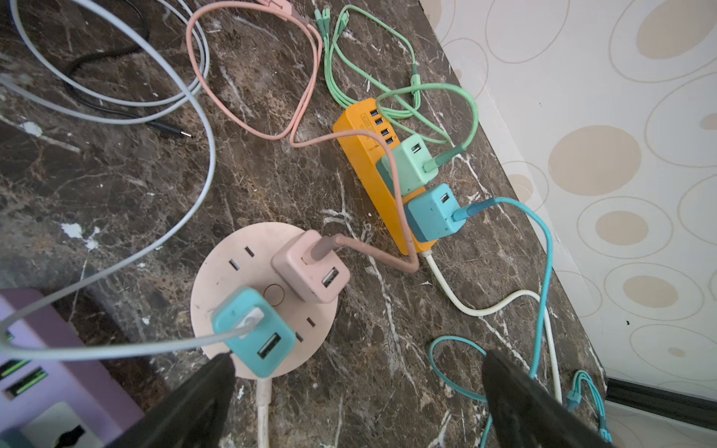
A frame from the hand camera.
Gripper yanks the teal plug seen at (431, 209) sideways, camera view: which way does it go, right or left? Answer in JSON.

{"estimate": "left"}

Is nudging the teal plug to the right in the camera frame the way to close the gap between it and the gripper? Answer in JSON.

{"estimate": "no"}

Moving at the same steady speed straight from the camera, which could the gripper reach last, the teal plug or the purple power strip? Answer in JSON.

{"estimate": "the teal plug"}

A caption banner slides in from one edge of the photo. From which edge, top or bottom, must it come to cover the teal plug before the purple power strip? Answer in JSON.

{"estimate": "top"}

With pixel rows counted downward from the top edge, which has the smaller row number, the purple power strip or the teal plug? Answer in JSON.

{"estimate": "the teal plug"}

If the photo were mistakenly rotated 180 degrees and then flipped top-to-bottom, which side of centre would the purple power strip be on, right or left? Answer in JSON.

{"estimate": "right"}

